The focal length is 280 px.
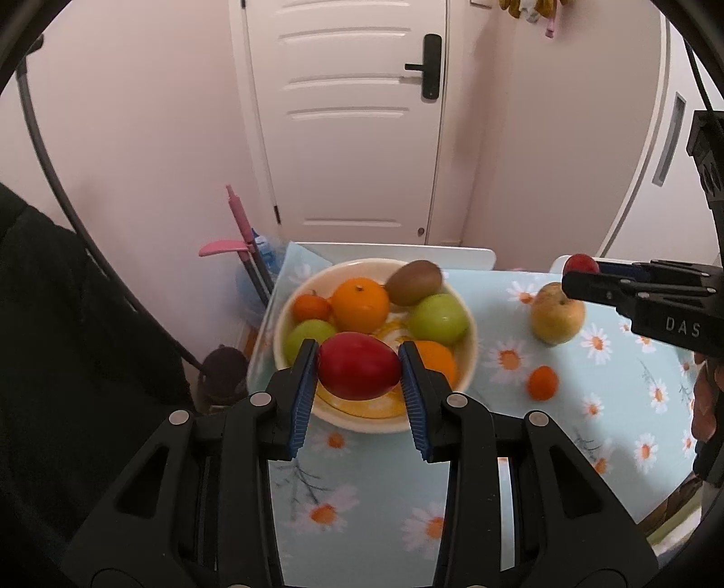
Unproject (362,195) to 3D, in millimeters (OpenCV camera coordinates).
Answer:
(6, -388, 1211)

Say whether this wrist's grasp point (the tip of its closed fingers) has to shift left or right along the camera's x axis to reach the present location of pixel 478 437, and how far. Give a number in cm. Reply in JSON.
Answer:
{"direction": "right", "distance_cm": 3.2}

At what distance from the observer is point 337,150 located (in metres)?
1.052

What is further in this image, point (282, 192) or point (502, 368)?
point (282, 192)

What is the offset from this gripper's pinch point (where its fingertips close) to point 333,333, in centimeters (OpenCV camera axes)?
(-2.3, 1.0, 11.1)

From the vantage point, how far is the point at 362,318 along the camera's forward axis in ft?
0.855

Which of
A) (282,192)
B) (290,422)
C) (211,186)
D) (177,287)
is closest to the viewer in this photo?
(290,422)

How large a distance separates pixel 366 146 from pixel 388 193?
0.244 metres

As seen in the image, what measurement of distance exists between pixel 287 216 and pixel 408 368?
130.4cm

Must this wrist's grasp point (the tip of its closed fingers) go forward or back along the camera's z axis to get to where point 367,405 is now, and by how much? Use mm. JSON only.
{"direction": "forward", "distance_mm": 102}

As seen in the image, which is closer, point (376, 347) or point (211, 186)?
point (376, 347)

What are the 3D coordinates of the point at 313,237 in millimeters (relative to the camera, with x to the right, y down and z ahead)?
(-240, -229, 1391)

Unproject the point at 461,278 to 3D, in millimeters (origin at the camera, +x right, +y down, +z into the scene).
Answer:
(132, -5, 352)

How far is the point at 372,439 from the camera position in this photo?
0.219m

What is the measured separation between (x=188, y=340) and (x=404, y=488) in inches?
29.91

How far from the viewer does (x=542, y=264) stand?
0.619 m

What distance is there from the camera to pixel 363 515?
16.9 cm

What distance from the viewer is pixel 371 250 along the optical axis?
34.6 centimetres

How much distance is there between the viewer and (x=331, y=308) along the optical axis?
0.895 feet

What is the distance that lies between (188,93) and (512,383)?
98.5 cm

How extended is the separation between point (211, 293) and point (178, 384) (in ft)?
1.540

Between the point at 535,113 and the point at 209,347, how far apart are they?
48.44 inches

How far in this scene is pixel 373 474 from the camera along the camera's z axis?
196mm

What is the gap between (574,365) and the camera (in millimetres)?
255

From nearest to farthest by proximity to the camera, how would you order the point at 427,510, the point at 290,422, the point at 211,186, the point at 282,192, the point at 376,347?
1. the point at 290,422
2. the point at 376,347
3. the point at 427,510
4. the point at 211,186
5. the point at 282,192

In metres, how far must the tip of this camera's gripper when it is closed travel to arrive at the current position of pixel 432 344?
0.121

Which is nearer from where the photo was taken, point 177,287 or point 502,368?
point 502,368
